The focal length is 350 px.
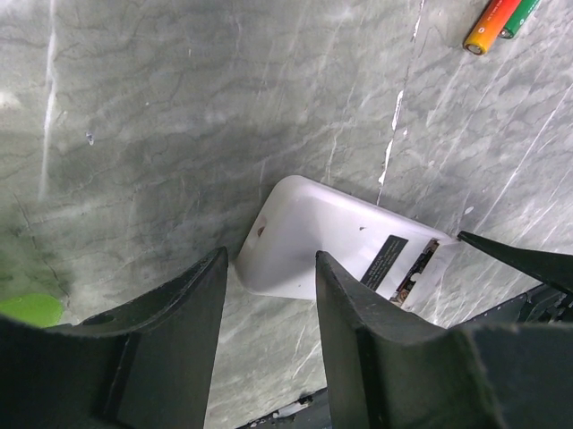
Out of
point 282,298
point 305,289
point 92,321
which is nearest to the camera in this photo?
point 92,321

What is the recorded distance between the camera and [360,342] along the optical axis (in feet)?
0.222

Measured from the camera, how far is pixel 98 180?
11.4cm

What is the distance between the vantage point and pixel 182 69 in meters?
0.109

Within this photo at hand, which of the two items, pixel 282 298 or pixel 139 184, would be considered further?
pixel 282 298

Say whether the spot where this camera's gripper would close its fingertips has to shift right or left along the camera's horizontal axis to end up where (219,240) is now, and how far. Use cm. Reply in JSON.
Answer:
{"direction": "left", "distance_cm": 2.2}

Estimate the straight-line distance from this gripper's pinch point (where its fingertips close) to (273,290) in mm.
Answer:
16

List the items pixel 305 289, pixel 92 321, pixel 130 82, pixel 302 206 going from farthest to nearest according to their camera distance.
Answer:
1. pixel 305 289
2. pixel 302 206
3. pixel 130 82
4. pixel 92 321

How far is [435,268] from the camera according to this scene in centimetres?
20.8

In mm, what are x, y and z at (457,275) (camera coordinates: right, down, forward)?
(134, 46, 271)

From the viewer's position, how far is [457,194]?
0.215 m

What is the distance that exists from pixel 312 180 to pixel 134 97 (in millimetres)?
79

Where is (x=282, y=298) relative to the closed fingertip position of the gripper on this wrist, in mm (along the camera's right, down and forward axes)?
(4, 26, 37)

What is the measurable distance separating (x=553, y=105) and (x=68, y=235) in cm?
27.1

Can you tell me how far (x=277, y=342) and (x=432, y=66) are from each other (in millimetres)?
165

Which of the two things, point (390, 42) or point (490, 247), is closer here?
point (390, 42)

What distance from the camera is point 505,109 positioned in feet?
0.641

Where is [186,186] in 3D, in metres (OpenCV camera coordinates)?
(-0.036, -0.011, 0.129)

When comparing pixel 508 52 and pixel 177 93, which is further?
pixel 508 52

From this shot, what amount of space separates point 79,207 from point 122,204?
13 mm

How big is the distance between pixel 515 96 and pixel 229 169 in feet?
0.553

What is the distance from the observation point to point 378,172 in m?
0.172

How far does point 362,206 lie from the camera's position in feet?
0.506

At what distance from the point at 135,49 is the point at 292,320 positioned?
6.05 inches

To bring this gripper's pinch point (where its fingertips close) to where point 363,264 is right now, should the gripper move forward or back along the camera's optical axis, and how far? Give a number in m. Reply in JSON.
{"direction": "forward", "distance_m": 0.024}

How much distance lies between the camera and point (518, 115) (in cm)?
20.4

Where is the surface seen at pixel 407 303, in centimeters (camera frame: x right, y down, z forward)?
(7.4, 5.2, 21.1)
